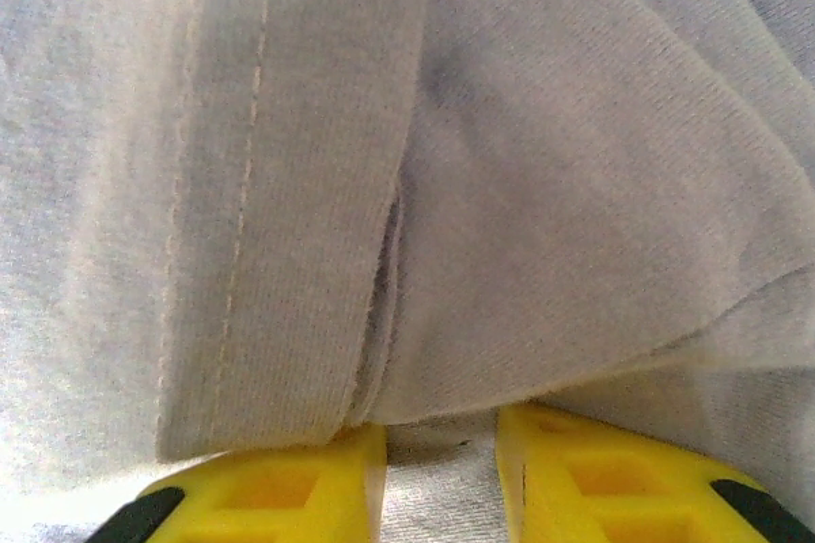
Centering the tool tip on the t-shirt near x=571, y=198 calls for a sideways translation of 1.6cm right.
